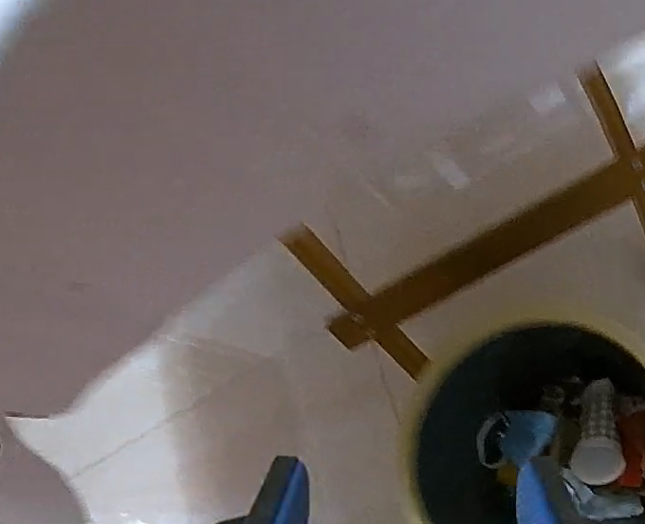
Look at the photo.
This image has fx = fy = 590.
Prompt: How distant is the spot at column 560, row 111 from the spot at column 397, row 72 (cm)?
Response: 64.6

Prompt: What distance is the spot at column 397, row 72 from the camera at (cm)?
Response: 18.9

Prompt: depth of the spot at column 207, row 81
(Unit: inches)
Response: 6.9

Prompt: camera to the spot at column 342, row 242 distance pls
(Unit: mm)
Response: 889

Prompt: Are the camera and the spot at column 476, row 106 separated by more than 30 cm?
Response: No

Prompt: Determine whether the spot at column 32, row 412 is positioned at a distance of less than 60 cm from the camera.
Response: Yes

